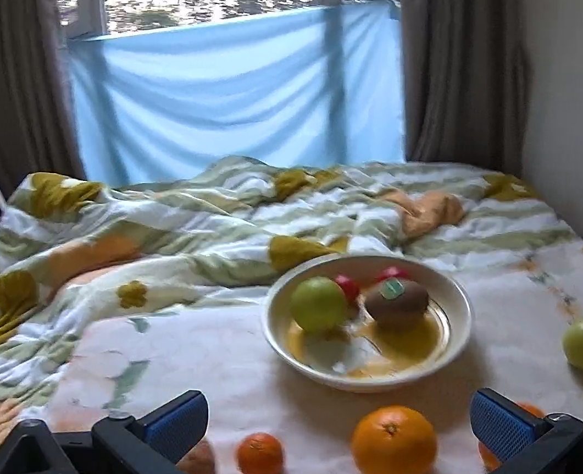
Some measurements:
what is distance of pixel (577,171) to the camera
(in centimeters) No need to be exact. 101 centimeters
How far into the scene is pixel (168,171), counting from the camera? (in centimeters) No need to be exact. 161 centimeters
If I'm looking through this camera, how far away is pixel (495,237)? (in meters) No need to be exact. 0.88 meters
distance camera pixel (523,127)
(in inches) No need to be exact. 51 inches
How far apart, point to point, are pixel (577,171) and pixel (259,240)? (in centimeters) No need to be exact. 96 centimeters
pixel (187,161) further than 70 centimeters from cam yes
